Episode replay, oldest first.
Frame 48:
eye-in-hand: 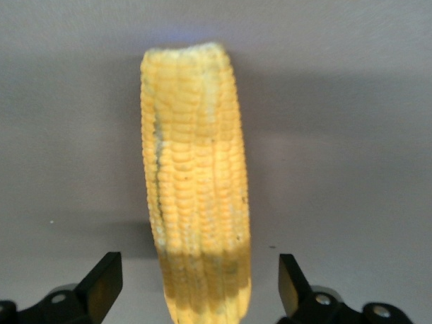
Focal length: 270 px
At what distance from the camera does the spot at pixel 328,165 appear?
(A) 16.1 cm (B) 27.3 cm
(A)
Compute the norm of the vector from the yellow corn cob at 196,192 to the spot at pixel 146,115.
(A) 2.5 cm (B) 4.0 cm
(B)
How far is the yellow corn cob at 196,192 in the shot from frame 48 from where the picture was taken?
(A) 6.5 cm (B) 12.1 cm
(B)
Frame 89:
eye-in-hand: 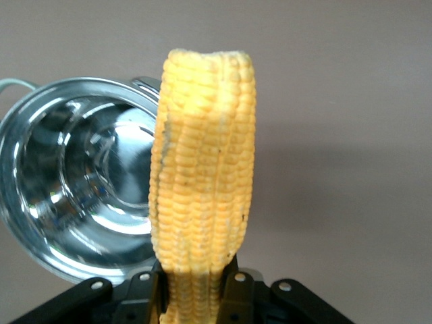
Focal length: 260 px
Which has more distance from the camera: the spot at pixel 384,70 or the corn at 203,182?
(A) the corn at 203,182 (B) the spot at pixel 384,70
(B)
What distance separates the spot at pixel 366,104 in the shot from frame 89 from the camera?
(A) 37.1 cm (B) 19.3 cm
(A)
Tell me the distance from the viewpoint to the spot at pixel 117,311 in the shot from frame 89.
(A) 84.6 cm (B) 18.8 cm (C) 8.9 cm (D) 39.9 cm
(C)
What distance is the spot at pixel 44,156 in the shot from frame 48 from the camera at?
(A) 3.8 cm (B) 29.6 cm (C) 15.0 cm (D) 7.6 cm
(C)
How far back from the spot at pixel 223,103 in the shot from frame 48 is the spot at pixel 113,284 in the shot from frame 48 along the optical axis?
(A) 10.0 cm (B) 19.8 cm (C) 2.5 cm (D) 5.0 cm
(C)
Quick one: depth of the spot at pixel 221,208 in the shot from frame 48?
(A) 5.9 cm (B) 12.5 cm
(B)
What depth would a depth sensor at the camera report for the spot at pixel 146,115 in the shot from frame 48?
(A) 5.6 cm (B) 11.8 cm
(B)
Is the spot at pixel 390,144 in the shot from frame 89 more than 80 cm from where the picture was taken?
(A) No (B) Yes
(A)
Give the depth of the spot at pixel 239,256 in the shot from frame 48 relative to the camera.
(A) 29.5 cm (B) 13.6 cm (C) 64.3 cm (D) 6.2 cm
(B)
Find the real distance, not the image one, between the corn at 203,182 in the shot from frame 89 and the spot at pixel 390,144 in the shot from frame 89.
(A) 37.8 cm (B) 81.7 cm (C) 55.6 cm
(A)
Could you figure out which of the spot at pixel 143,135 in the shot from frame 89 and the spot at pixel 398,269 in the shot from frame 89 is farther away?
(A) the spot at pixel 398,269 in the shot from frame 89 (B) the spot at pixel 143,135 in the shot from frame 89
(A)
